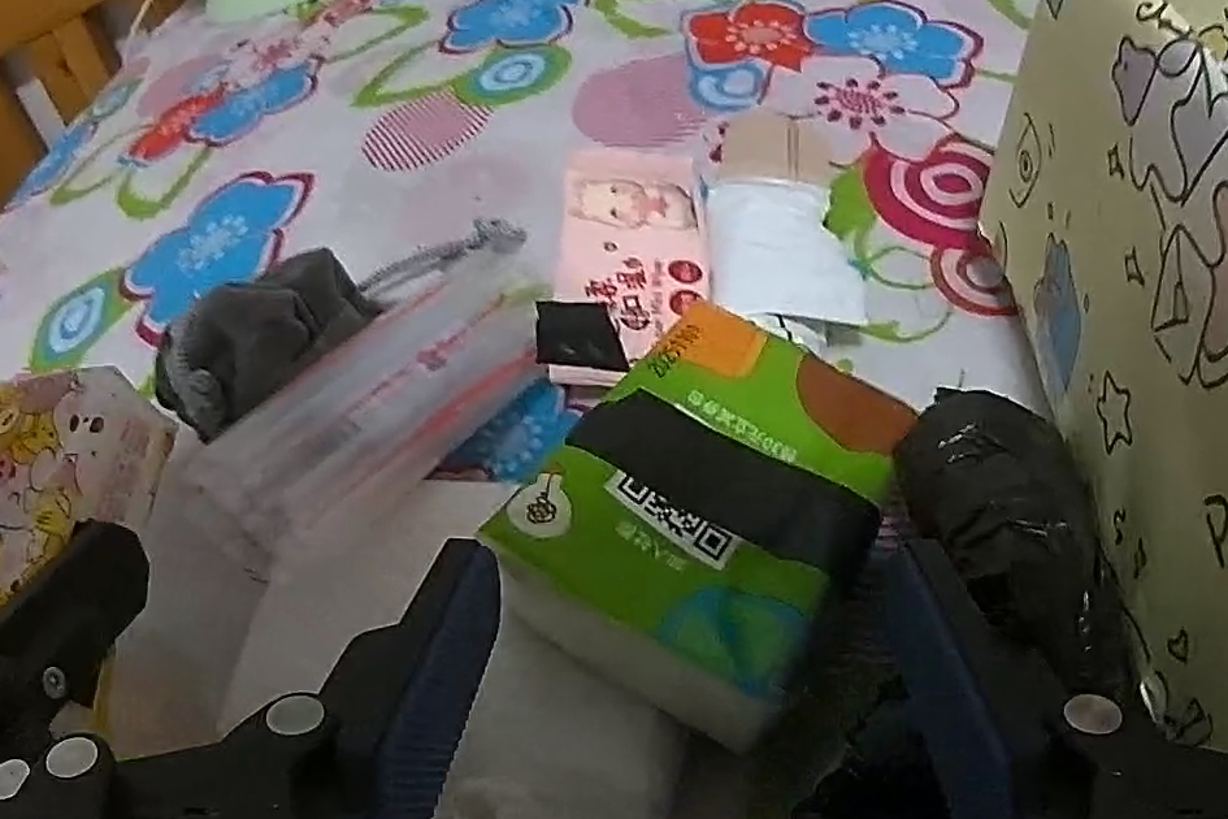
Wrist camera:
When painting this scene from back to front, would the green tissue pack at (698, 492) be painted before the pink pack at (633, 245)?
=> no
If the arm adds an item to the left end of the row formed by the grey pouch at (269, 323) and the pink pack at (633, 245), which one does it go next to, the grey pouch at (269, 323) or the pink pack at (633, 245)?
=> the grey pouch
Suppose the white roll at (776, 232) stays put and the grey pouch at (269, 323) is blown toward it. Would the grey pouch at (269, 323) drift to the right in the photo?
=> yes
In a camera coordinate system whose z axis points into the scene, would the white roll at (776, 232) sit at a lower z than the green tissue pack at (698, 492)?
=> no
